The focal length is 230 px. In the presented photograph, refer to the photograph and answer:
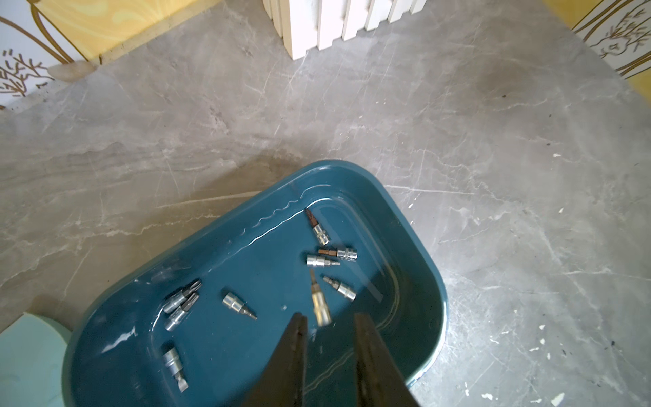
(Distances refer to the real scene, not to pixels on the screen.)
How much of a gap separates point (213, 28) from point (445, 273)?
1.276 ft

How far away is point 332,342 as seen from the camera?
8.52 inches

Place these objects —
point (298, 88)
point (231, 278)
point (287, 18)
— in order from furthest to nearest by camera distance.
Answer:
point (298, 88) > point (287, 18) > point (231, 278)

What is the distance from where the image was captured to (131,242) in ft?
0.729

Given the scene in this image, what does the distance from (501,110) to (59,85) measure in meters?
0.529

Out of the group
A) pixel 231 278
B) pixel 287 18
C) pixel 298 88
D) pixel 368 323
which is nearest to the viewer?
pixel 368 323

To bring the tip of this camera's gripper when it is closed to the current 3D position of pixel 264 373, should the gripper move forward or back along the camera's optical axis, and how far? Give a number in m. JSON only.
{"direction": "back", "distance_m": 0.031}

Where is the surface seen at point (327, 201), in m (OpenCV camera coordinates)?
(0.000, 0.004, 0.244)

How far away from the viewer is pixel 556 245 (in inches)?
10.42

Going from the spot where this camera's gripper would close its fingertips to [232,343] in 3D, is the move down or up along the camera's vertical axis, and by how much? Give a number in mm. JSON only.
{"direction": "down", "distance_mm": 75}

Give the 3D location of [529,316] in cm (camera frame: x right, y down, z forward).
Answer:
(21.7, 12.0, 24.4)

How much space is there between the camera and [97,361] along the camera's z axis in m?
0.154

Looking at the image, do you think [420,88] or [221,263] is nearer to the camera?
[221,263]

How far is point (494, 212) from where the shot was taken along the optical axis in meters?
0.267

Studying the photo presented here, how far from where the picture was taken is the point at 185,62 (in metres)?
0.271

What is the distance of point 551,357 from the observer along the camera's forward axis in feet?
0.775

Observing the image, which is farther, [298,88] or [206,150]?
[298,88]

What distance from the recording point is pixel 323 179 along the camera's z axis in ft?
0.676

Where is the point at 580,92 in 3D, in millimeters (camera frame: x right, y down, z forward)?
(357, -138, 319)

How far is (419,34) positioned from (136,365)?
458 mm

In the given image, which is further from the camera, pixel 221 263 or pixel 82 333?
pixel 221 263

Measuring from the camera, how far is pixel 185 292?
0.207m

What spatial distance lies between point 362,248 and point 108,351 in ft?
0.702

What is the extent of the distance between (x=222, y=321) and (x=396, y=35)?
1.254ft

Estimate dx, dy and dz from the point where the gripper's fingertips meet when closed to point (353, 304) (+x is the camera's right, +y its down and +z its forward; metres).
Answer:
(0.026, 0.049, 0.130)

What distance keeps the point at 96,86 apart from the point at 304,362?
1.144ft

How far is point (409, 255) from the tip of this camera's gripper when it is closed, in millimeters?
123
